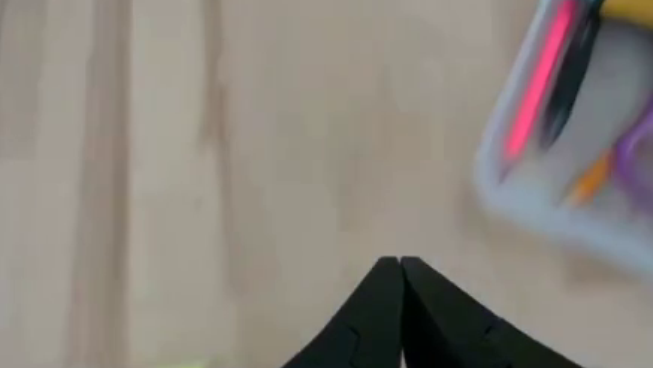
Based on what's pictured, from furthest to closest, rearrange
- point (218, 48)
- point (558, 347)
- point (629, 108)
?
1. point (218, 48)
2. point (629, 108)
3. point (558, 347)

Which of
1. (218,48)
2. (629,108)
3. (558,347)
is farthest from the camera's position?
(218,48)

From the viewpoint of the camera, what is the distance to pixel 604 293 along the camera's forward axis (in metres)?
0.19

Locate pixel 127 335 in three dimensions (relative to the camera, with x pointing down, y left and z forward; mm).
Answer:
(64, 83, 206)

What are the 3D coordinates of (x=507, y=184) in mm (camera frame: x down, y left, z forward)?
(0, -80, 211)

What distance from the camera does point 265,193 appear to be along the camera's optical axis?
0.725ft

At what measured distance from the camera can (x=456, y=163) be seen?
21.7cm

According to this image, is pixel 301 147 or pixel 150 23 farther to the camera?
pixel 150 23

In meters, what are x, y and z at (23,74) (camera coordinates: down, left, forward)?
(-0.056, 0.154, 0.253)

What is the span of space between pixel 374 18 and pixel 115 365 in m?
0.20

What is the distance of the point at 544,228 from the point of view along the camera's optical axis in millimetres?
203

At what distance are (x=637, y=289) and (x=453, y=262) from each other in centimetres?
7.6

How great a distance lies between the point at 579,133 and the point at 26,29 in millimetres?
283

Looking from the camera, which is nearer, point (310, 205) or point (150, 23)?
point (310, 205)

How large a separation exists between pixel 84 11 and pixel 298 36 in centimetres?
11.6

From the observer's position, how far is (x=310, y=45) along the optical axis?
24.4cm

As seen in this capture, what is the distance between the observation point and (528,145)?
0.21m

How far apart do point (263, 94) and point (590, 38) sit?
0.15 m

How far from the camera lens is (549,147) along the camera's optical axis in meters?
0.21

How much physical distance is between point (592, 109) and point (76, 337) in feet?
0.82

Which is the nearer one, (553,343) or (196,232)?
(553,343)

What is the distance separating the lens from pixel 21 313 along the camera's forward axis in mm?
214

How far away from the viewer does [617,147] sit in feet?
0.68
